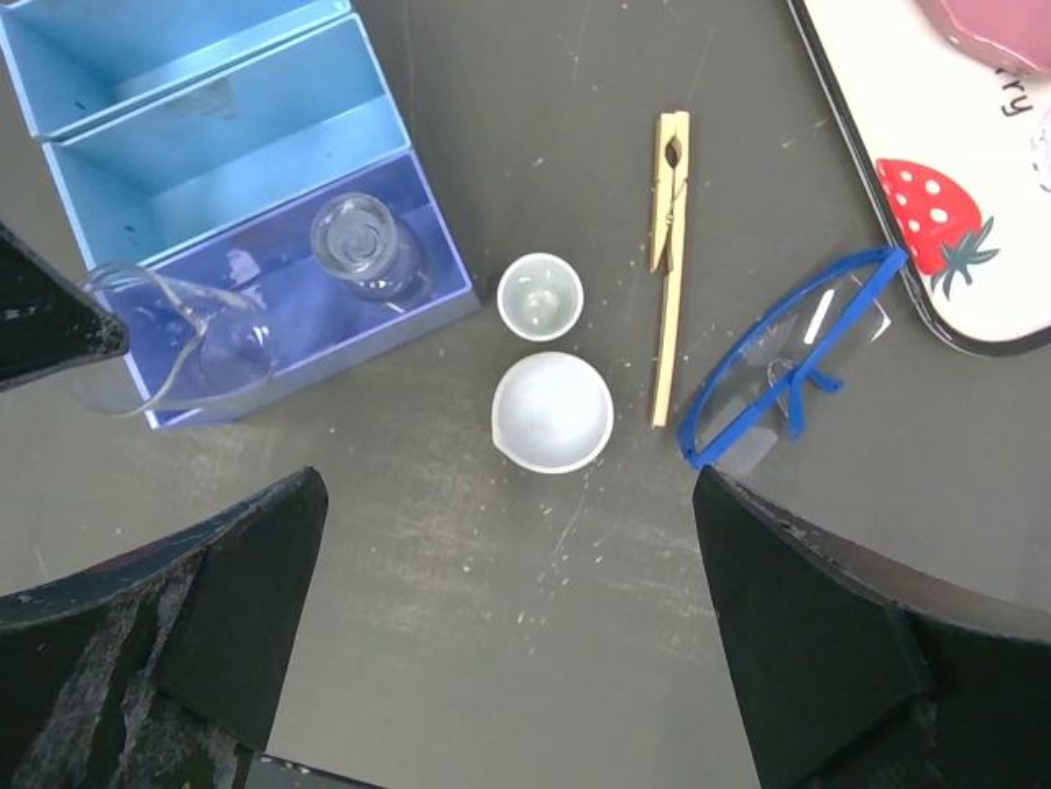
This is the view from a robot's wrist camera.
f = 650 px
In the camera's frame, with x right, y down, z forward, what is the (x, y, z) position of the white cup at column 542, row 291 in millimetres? [10, -59, 355]
